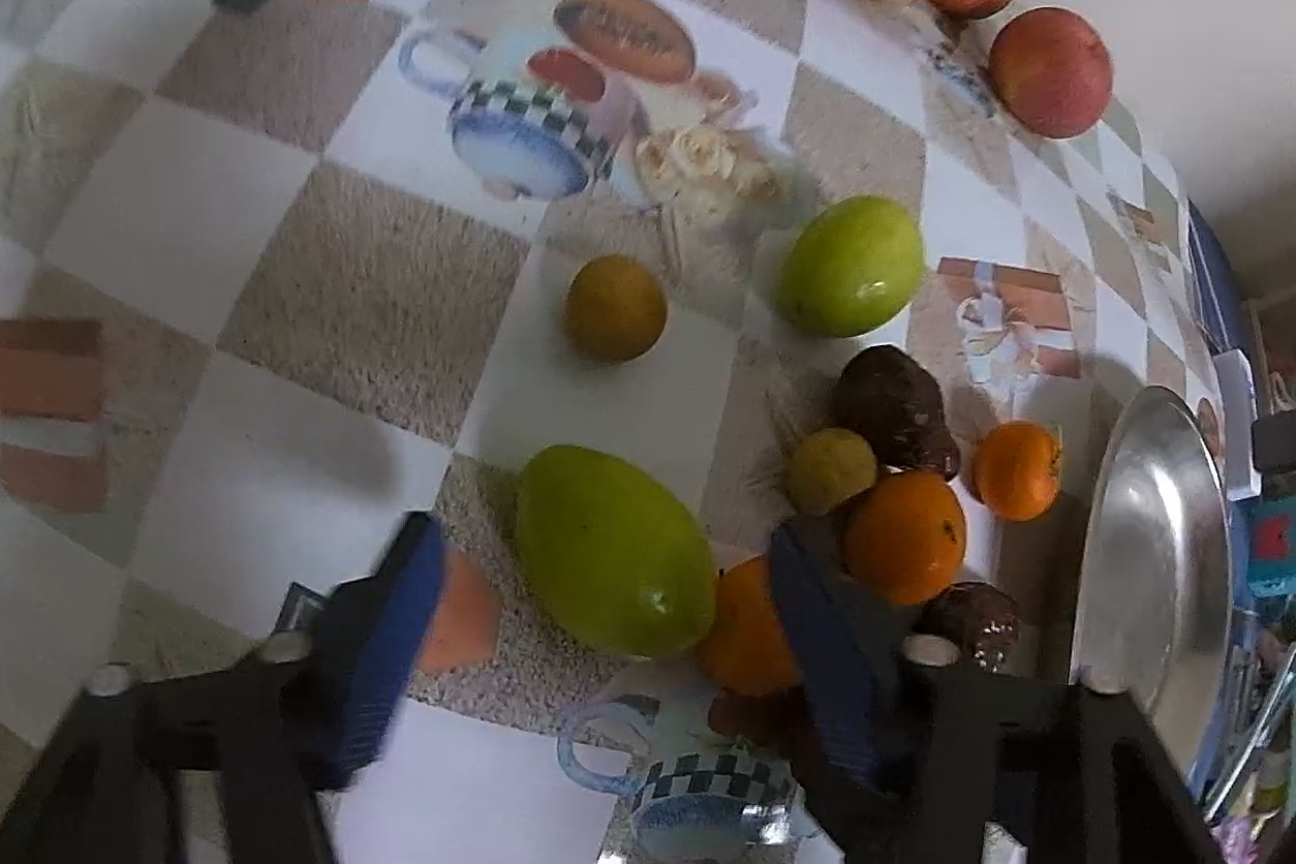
Q1. Would a 2.3 cm slot accommodate the green fruit at column 615, row 558 widthwise?
A1. Nope.

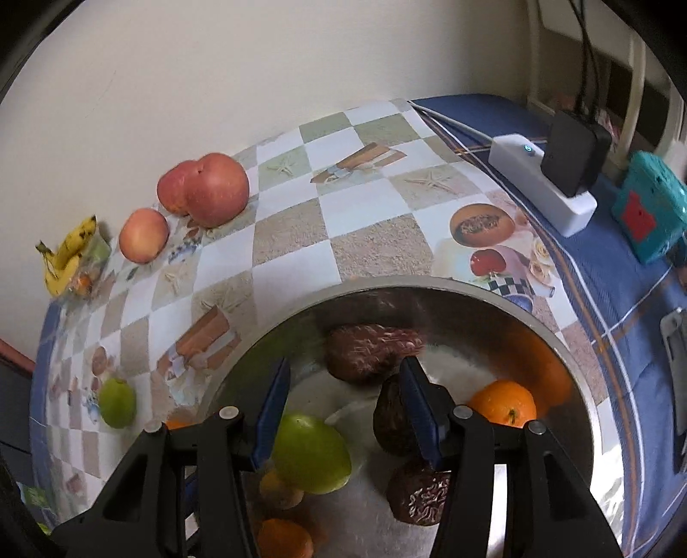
Q2. Would a 1.4 cm slot accommodate the dark brown wrinkled fruit at column 359, row 353 widthwise?
A2. Nope.

